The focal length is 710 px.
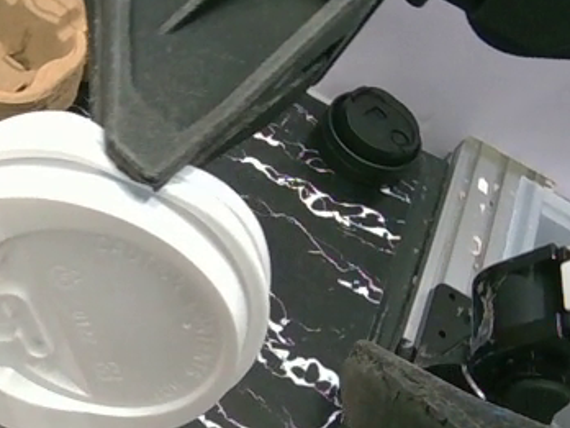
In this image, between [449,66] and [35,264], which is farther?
[449,66]

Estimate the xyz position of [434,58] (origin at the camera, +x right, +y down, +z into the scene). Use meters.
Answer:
(0.131, -0.140, 0.697)

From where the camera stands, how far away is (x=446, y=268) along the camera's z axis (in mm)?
634

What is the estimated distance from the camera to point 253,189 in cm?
59.2

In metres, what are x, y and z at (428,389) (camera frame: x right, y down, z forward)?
(0.022, 0.028, 0.116)

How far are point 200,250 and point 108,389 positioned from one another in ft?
0.159

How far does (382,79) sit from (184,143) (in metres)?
0.613

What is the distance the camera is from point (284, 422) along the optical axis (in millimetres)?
482

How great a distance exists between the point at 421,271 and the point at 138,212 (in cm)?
51.5

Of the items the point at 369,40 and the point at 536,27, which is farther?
the point at 369,40

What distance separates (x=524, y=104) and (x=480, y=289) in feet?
0.937

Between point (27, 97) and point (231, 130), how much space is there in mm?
339

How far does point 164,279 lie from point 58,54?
16.27 inches

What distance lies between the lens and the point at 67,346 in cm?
15.2

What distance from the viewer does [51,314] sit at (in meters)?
0.146

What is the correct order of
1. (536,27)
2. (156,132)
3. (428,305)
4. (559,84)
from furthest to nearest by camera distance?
1. (559,84)
2. (428,305)
3. (536,27)
4. (156,132)

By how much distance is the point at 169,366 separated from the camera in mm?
153

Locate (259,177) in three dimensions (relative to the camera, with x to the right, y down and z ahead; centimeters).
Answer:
(-2.4, -3.0, 60.3)

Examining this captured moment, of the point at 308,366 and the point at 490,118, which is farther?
the point at 490,118

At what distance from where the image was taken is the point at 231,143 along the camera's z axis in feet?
0.535

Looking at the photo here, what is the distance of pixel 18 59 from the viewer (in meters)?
0.512

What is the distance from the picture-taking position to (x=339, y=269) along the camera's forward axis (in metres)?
0.582

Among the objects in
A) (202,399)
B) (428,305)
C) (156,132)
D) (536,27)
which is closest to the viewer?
(156,132)
